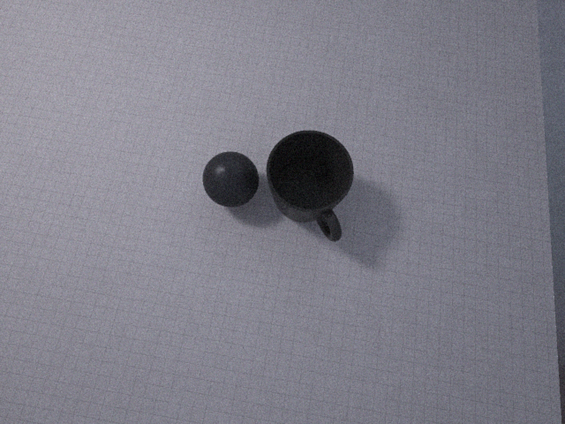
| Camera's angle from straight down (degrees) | 14° |
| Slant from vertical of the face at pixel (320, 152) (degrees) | 4° |
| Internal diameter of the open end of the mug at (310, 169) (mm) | 73 millimetres |
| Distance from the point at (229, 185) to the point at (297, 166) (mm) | 89 millimetres |
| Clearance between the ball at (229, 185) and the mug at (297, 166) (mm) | 11 millimetres |
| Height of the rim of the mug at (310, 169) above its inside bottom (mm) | 60 millimetres |
